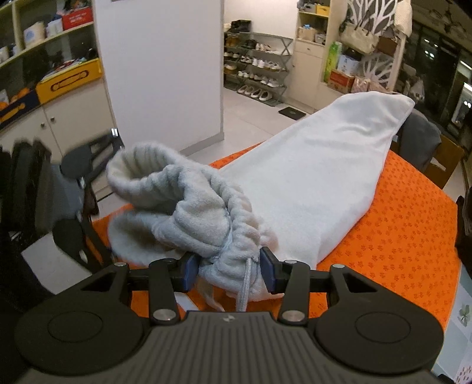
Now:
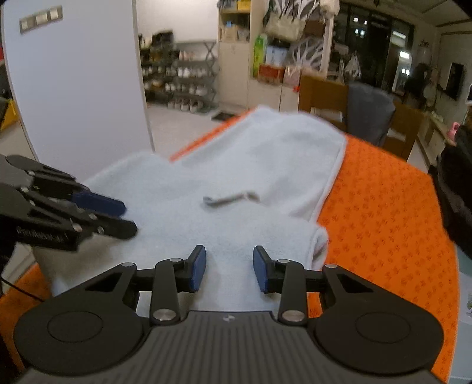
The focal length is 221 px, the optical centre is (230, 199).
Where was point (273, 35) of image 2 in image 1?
[348, 45]
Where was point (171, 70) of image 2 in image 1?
[246, 58]
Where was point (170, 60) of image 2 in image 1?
[247, 48]
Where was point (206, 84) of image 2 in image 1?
[278, 78]
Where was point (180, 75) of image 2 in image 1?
[254, 65]
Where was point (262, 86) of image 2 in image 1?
[331, 92]
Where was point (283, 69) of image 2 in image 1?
[352, 79]
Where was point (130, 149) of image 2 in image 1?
[201, 124]
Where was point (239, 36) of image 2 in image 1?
[316, 39]
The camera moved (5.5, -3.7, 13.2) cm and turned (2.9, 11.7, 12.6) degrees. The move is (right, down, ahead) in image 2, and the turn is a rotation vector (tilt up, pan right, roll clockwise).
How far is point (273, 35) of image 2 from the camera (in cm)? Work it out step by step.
Match in image 1: (348, 45)
Lens distortion: too large to triangulate
Depth ≈ 185.6 cm
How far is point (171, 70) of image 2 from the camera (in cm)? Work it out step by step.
Match in image 1: (246, 58)
Lens distortion: too large to triangulate
Depth ≈ 240.4 cm
